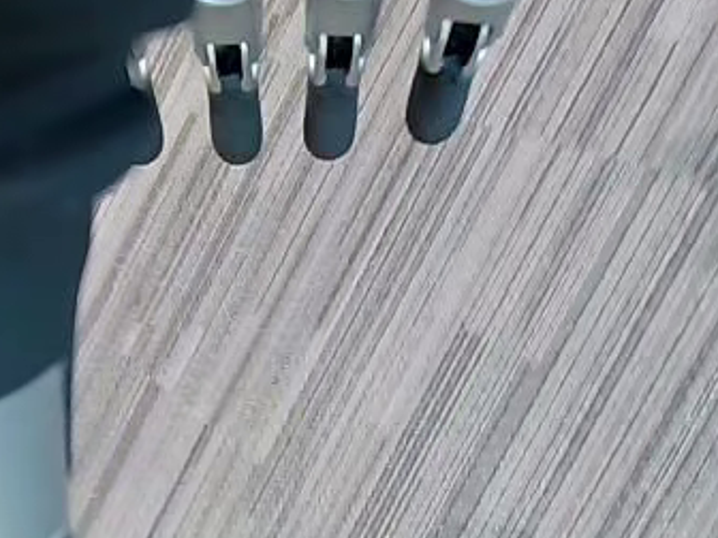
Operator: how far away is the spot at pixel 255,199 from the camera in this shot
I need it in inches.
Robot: Approximately 29.7 inches.
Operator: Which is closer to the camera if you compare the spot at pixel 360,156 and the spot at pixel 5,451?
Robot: The spot at pixel 5,451.
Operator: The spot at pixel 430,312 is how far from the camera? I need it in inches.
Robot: Approximately 25.4 inches.
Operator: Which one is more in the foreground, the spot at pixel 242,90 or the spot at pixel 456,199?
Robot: The spot at pixel 242,90.
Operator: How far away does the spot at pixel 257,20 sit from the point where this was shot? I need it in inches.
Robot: Approximately 6.2 inches.
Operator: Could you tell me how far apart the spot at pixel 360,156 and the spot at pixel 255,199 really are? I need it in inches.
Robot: Approximately 4.9 inches.
